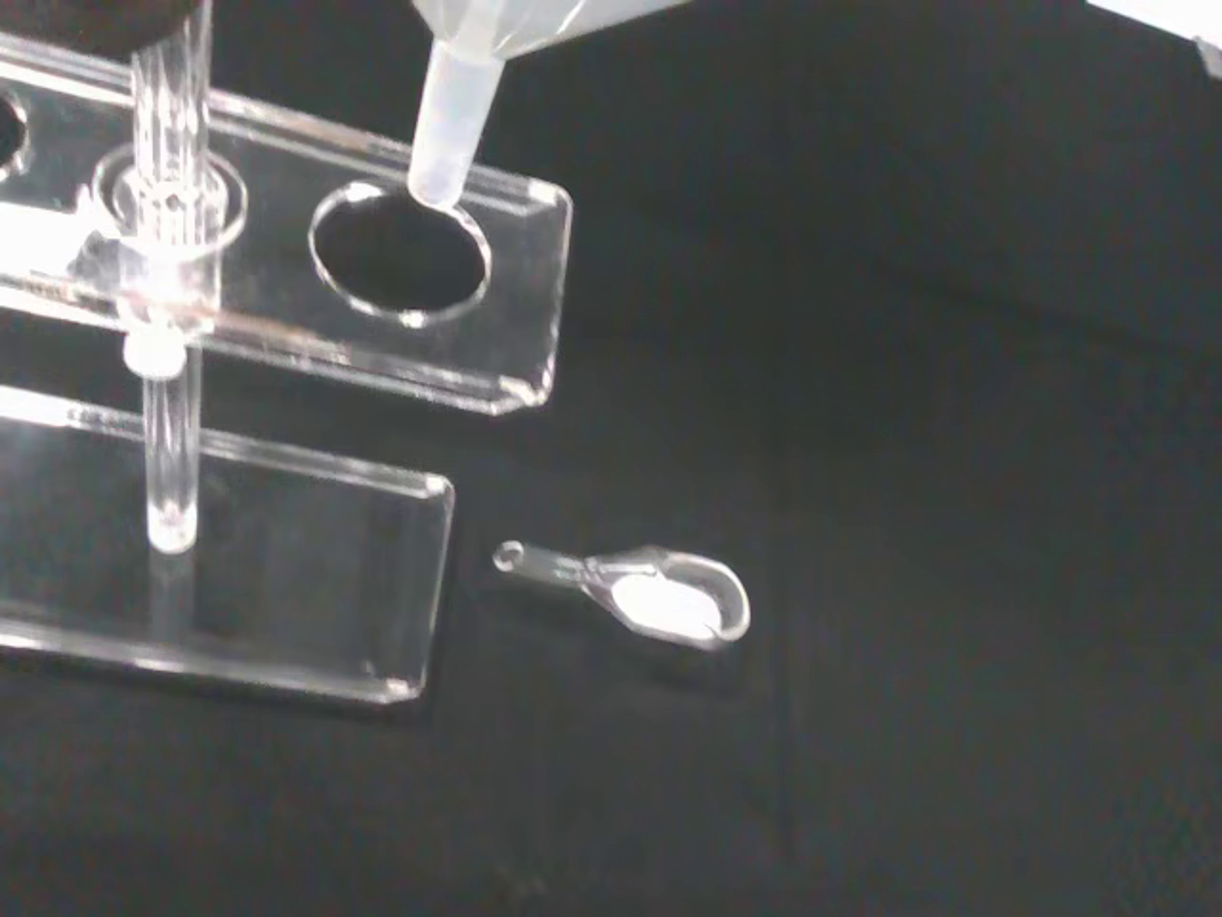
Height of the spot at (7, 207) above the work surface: 181 millimeters
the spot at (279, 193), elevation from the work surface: 185 millimeters
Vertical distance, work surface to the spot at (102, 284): 181 millimeters
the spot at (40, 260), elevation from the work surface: 181 millimeters
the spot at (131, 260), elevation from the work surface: 182 millimeters
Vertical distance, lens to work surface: 414 millimeters
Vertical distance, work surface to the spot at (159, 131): 204 millimeters
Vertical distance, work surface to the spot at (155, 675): 0 millimeters
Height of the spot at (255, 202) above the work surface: 185 millimeters
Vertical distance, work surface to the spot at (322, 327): 184 millimeters
